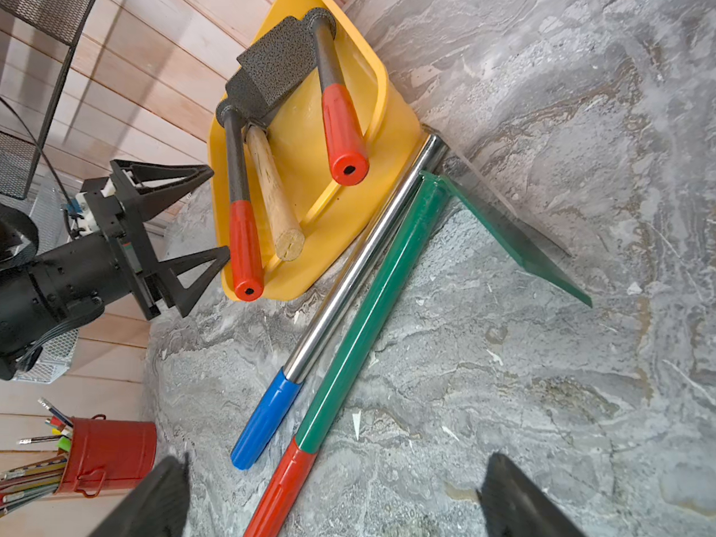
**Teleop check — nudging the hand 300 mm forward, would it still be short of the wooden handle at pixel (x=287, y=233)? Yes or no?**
No.

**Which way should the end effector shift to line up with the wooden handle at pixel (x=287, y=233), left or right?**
Left.

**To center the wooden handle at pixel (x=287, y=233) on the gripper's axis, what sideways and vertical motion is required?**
Left: 40 mm; down: 26 mm.

